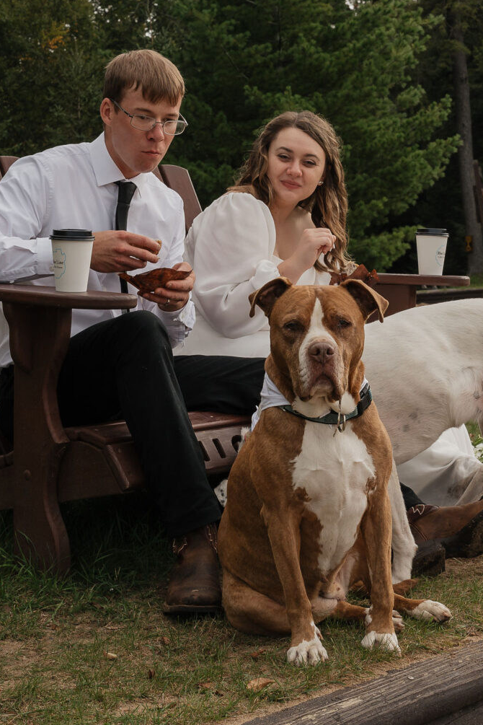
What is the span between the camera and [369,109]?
559 inches

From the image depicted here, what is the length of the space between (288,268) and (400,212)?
1186cm

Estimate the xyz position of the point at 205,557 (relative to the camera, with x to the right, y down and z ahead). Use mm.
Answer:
(-112, 603, 2642)

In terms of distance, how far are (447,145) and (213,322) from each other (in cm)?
1245

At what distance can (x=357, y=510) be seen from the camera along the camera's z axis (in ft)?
7.55

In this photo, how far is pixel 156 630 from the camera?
8.29ft

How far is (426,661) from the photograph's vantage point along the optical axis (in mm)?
2085

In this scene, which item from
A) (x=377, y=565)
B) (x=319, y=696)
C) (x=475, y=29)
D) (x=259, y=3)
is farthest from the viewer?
(x=475, y=29)

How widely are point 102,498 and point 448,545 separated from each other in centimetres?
144

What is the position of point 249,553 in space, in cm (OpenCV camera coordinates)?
(2, 55, 247)

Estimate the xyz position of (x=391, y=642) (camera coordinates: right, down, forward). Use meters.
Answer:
(0.40, 0.74, 2.26)

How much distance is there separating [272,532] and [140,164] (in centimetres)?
151

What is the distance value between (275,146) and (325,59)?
32.4 feet

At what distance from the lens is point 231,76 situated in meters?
13.1

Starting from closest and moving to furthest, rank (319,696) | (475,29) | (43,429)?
1. (319,696)
2. (43,429)
3. (475,29)

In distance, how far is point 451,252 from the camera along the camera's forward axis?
69.4ft

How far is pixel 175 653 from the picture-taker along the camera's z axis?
2363 mm

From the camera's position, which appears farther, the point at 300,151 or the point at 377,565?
the point at 300,151

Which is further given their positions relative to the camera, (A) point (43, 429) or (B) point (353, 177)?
(B) point (353, 177)

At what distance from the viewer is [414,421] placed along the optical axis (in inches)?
112

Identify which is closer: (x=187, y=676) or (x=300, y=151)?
(x=187, y=676)

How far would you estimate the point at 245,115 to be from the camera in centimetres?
1351

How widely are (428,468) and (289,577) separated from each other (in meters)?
1.45
